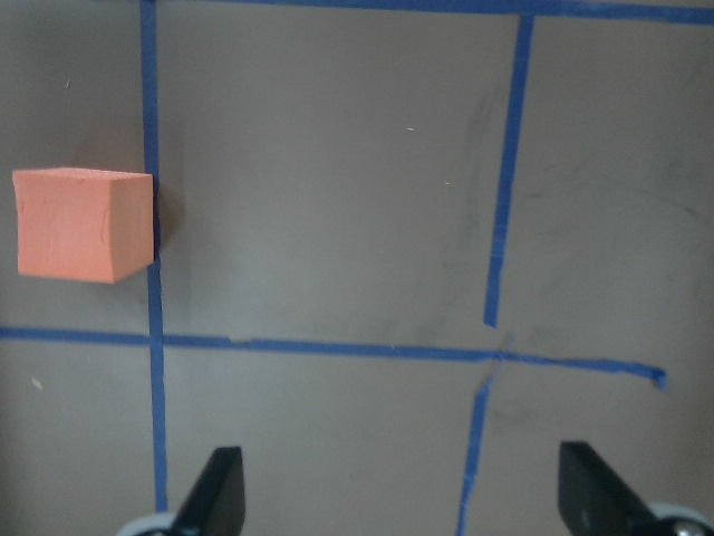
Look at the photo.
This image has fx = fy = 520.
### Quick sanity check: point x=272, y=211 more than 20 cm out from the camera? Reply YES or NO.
YES

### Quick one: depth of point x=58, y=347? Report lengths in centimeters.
Estimated at 38.6 cm.

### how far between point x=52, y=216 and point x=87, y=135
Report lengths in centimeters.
approx 7.7 cm

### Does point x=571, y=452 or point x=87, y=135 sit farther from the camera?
Point x=87, y=135 lies farther out.

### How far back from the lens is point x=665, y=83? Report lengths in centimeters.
Roughly 33.4 cm.

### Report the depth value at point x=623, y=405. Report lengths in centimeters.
It's 38.9 cm away.

